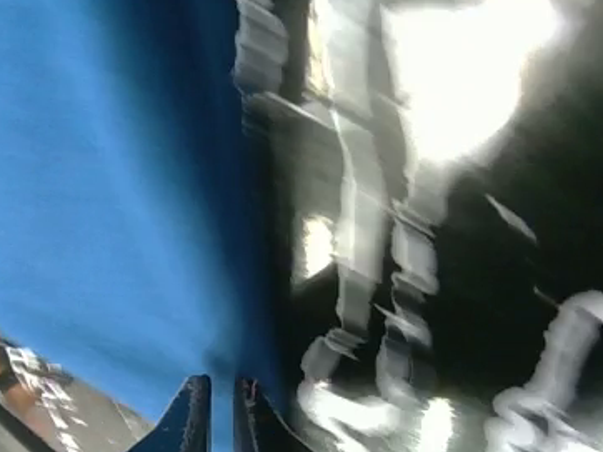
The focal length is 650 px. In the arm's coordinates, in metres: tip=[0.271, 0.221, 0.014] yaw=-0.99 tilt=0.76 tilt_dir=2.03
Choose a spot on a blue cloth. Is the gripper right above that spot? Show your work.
Blue cloth: pixel (27, 47)
Going straight down, the gripper lands at: (220, 389)
Error right in the picture ≈ -0.048 m
Error up in the picture ≈ 0.066 m
Picture right, in the arm's axes = (cos(yaw), sin(yaw)) = (cos(-0.99), sin(-0.99)) = (0.549, -0.836)
Picture up, in the arm's axes = (-sin(yaw), cos(yaw)) = (0.836, 0.549)
Move = error right × picture right + error up × picture up = -0.048 × (0.549, -0.836) + 0.066 × (0.836, 0.549) = (0.029, 0.076) m
New position = tip + move = (0.271, 0.221) + (0.029, 0.076) = (0.300, 0.297) m
Length of the move = √(0.029² + 0.076²) = 0.081 m
Lined up (within 0.02 m)? 0.081 ≥ 0.02, so no
